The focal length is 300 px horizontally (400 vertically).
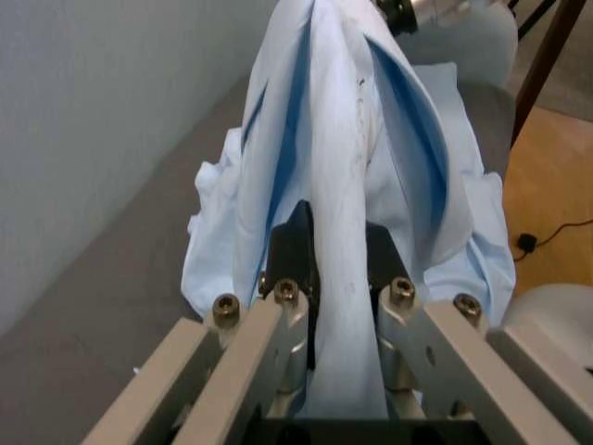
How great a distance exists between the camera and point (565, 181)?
1.056 meters

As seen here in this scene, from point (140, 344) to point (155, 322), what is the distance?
0.028 metres

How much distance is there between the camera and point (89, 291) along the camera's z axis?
1.524 feet

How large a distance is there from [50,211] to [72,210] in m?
0.033

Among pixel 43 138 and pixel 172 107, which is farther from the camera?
pixel 172 107

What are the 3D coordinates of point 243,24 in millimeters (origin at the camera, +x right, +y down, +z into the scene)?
(-127, -375, 745)

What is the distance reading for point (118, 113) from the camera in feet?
1.747

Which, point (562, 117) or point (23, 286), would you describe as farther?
point (562, 117)

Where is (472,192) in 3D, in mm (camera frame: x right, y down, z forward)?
(293, -40, 491)

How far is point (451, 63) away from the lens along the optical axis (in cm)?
58.7

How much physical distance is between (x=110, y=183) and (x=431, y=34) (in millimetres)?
650

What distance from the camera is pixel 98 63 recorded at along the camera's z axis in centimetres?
48.4

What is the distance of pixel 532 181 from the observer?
1065mm

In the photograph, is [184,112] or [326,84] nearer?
[326,84]

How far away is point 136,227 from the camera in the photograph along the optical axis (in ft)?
1.749

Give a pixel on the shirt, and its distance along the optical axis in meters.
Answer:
[324, 120], 0.117 meters

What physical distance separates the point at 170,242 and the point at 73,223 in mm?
174

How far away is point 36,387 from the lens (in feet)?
1.264
